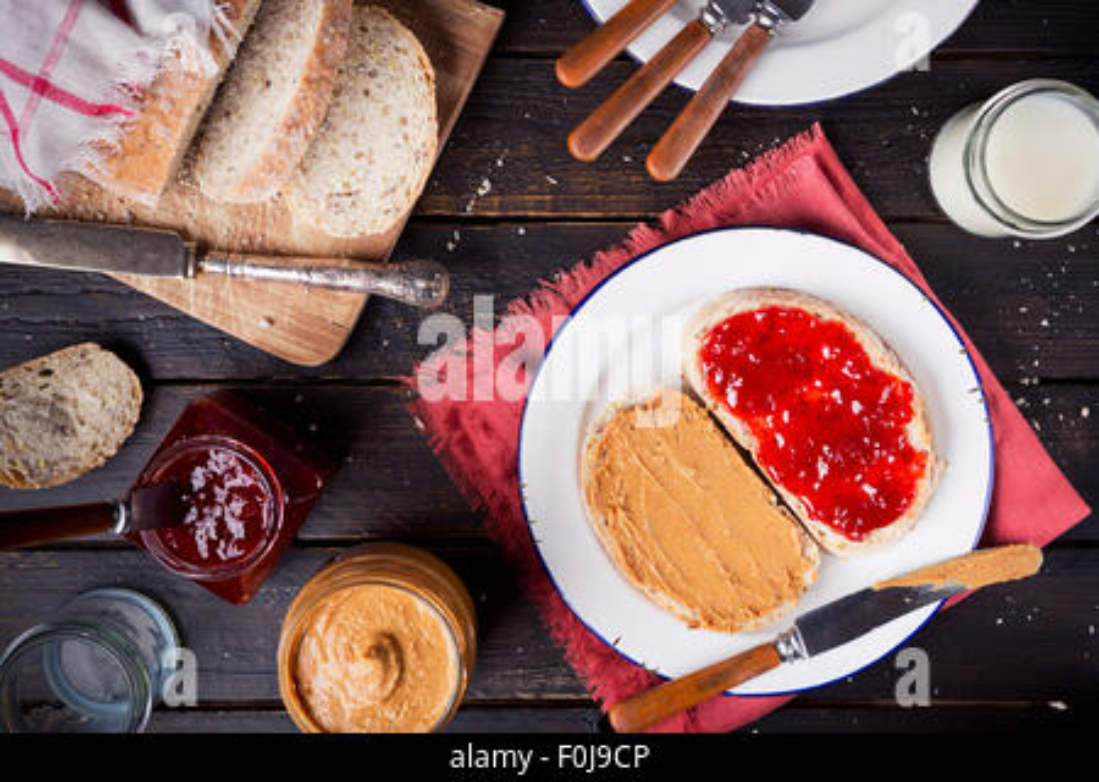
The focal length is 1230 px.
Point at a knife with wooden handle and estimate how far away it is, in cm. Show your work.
Location: (831, 629)
Edge pixels: (611, 722), (1031, 546)
Span in the image = √((1031 - 611)² + (722 - 546)²) = 455 px
True span ≈ 21.0 cm
Distance = focal length · true span / span in the image = 1230 · 21.0 / 455 = 56.8 cm
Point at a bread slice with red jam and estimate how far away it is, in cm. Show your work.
Location: (816, 411)
Edge pixels: (719, 299), (914, 524)
Span in the image = √((914 - 719)² + (524 - 299)²) = 298 px
True span ≈ 13.6 cm
Distance = focal length · true span / span in the image = 1230 · 13.6 / 298 = 56.1 cm
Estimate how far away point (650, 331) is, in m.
0.580
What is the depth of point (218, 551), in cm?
54.0
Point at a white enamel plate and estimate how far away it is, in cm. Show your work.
Location: (650, 360)
Edge pixels: (523, 477), (982, 394)
Span in the image = √((982 - 523)² + (477 - 394)²) = 466 px
True span ≈ 21.9 cm
Distance = focal length · true span / span in the image = 1230 · 21.9 / 466 = 57.8 cm
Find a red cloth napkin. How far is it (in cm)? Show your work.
Location: (729, 201)
Edge pixels: (445, 465), (963, 333)
Span in the image = √((963 - 445)² + (465 - 333)²) = 535 px
True span ≈ 25.8 cm
Distance = focal length · true span / span in the image = 1230 · 25.8 / 535 = 59.3 cm
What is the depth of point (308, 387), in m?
0.596
